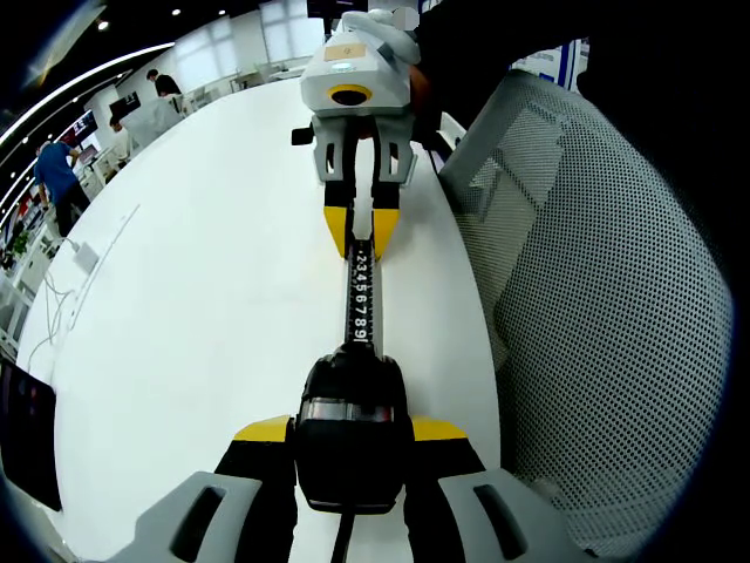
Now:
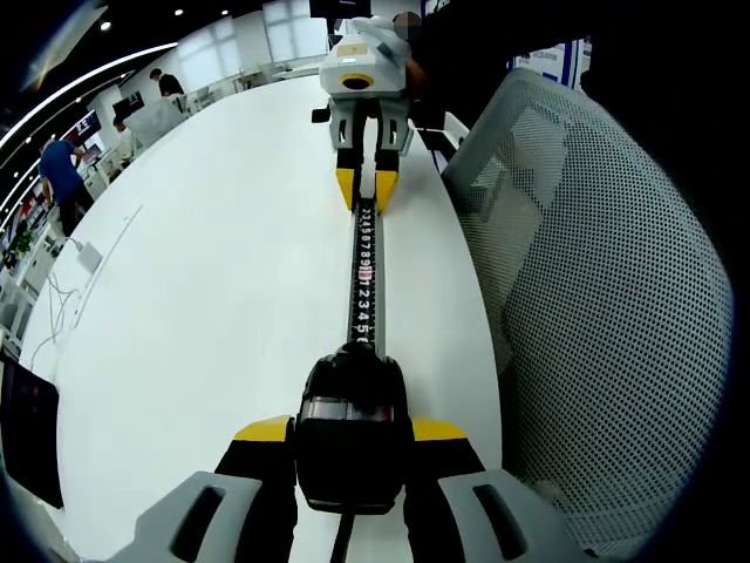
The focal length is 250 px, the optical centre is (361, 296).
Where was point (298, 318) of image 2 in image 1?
[295, 320]
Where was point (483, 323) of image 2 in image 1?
[480, 323]
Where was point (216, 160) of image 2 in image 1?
[211, 161]
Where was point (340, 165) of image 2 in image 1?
moved
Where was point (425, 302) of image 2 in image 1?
[423, 302]
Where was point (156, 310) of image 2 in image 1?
[153, 313]
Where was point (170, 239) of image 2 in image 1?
[166, 242]
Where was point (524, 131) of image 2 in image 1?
[520, 132]
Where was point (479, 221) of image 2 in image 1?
[476, 221]
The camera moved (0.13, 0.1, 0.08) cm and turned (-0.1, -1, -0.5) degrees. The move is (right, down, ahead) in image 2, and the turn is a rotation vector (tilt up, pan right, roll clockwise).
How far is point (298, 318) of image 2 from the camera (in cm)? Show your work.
In image 1: (295, 320)
Lens distortion: small
Corrected for the turn = (295, 320) rotated by (0.1, 1, 0.5) degrees = (299, 319)
Disparity in x = 299 - 298 = 1 px, too small to triangulate
Depth by eye ≈ 20.0 cm
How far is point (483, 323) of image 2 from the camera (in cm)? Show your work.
In image 1: (480, 323)
Lens distortion: too large to triangulate
Depth by eye ≈ 19.0 cm
